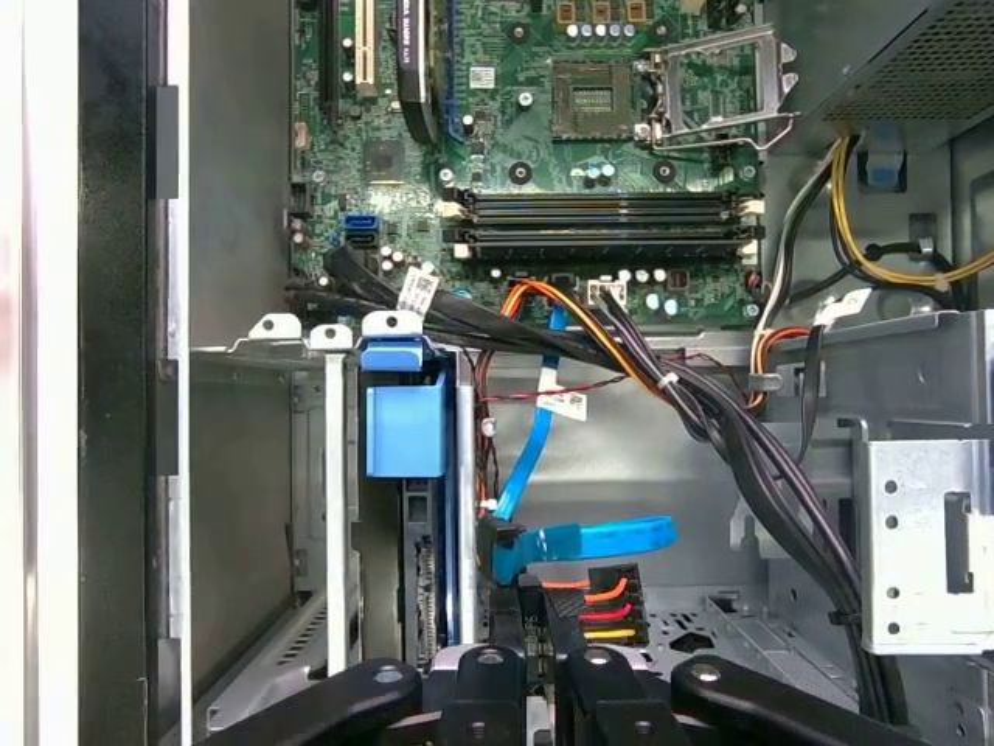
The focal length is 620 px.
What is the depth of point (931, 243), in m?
0.324
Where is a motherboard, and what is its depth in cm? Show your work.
Position in the image: (485, 143)
Edges: (292, 153), (760, 165)
Span in the image = √((760 − 292)² + (165 − 153)²) = 468 px
Real span ≈ 24.3 cm
Depth = focal length × real span / span in the image = 620 × 24.3 / 468 = 32.2 cm
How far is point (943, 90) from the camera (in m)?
0.262
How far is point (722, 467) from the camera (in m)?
0.333
